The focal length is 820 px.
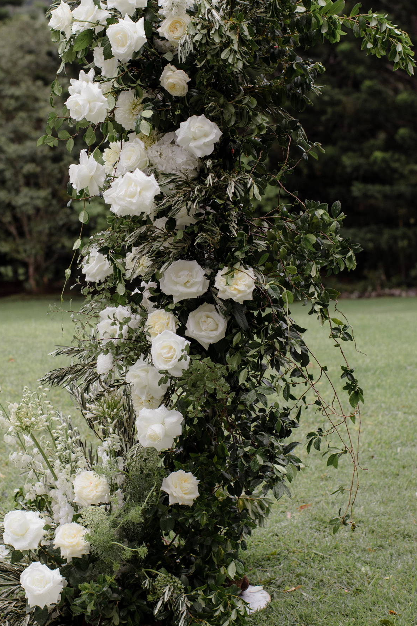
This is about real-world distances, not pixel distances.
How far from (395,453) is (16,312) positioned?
9087 mm

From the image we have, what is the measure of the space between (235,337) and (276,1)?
3.46 ft

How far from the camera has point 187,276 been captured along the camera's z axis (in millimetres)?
2537

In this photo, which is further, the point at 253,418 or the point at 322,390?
the point at 322,390

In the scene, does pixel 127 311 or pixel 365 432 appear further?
pixel 365 432

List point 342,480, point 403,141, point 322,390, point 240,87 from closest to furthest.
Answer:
point 240,87, point 342,480, point 322,390, point 403,141

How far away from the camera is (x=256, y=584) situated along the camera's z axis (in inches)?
128

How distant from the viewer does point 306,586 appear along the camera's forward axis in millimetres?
3231

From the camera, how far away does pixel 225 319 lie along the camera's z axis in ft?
8.46

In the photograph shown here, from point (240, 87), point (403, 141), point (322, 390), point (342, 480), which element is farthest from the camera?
point (403, 141)

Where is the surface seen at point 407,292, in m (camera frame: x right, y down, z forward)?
(3.59, -0.38, 15.12)

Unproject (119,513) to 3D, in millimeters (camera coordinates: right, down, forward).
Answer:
(-295, 656, 2755)

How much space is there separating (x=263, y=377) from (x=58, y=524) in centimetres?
86

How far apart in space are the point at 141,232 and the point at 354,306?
430 inches

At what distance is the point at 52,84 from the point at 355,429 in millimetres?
3325

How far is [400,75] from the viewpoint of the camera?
620 inches

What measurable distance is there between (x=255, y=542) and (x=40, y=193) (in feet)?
34.8

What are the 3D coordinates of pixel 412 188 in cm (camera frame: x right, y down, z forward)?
(371, -227, 1507)

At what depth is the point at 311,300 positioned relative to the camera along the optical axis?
2651 mm

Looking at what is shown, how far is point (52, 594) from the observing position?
2.50 m

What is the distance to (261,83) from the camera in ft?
8.46

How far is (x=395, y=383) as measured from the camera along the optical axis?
6417mm

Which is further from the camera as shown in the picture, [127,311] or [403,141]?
[403,141]
